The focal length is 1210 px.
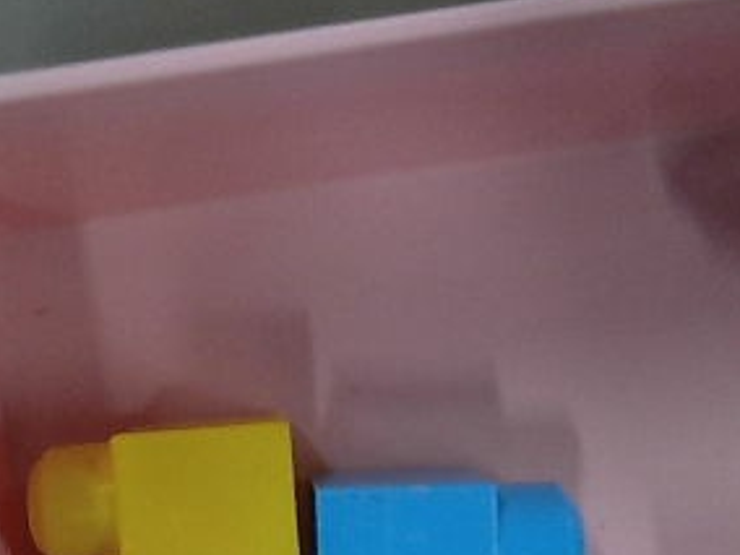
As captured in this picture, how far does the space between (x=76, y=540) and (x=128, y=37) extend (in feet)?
0.383

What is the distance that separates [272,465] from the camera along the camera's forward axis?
0.243 metres

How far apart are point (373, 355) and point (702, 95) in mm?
89

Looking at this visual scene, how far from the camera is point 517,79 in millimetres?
219

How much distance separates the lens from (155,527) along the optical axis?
24.1 cm

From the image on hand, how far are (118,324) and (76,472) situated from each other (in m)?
0.041

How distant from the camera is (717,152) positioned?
0.970ft

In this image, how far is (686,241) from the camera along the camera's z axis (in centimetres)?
29.4

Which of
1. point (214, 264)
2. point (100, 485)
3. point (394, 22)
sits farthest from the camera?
point (214, 264)

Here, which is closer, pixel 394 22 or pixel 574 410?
pixel 394 22

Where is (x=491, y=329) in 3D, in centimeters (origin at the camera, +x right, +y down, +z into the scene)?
(2.8, 1.2, 28.7)

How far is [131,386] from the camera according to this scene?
0.906 ft

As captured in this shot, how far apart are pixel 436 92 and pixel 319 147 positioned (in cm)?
3.5

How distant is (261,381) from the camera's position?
280mm

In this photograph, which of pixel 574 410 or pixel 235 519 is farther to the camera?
pixel 574 410

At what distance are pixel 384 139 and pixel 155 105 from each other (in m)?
0.068

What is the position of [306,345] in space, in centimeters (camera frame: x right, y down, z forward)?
(-1.5, 1.6, 28.2)

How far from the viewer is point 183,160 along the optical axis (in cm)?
23.5

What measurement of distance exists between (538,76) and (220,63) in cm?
6.5

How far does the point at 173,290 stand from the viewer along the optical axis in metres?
0.278

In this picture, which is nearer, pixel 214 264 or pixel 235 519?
pixel 235 519

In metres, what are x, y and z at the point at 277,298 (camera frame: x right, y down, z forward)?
(-0.021, 0.005, 0.281)

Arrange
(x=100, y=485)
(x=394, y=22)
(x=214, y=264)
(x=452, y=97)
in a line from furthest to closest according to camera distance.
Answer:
(x=214, y=264) > (x=100, y=485) > (x=452, y=97) > (x=394, y=22)
